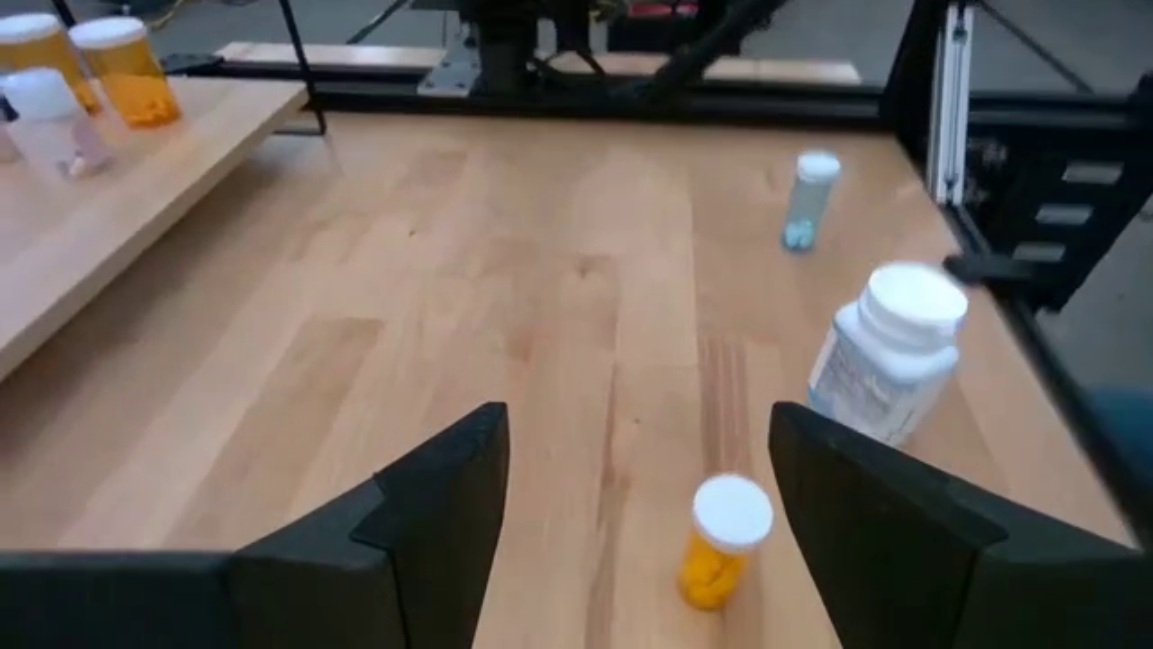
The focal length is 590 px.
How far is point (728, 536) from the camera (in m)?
0.19
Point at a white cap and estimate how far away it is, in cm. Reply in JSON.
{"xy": [730, 502], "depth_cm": 19.6}
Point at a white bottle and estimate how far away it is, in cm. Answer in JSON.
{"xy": [887, 359], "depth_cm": 24.4}
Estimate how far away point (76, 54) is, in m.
0.44
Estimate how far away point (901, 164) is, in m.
0.48
